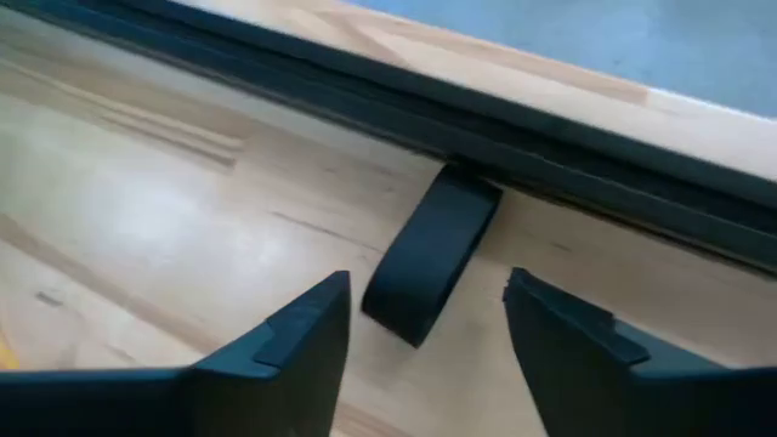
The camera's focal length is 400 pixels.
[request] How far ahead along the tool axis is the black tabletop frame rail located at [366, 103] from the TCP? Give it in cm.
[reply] 2.9 cm in the pointing direction.
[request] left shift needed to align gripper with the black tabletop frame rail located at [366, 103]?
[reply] yes
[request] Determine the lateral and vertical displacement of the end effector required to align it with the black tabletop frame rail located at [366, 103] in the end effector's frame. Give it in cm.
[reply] You'd move 2.0 cm to the left and 4.6 cm up.
